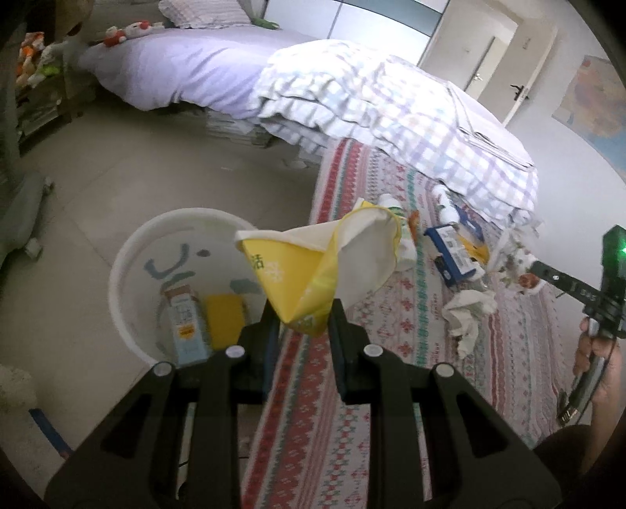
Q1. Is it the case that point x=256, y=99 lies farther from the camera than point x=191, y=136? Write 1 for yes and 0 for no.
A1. 0

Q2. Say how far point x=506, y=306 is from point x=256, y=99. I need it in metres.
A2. 0.642 m

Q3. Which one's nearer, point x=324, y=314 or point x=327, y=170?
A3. point x=324, y=314

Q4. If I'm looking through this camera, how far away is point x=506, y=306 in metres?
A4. 0.314 m

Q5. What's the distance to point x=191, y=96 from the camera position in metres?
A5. 0.561 m

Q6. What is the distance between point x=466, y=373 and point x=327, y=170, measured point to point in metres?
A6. 0.352 m

